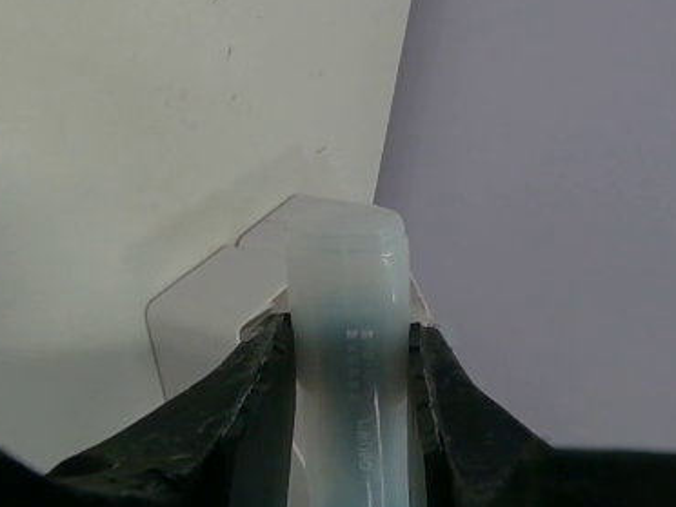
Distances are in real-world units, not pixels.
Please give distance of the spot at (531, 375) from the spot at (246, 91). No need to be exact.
39 cm
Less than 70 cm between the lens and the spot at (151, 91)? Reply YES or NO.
YES
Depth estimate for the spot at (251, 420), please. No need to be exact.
9 cm
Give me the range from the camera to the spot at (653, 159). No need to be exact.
65 cm
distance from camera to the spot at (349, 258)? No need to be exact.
13 cm
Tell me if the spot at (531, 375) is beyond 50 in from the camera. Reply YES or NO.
NO
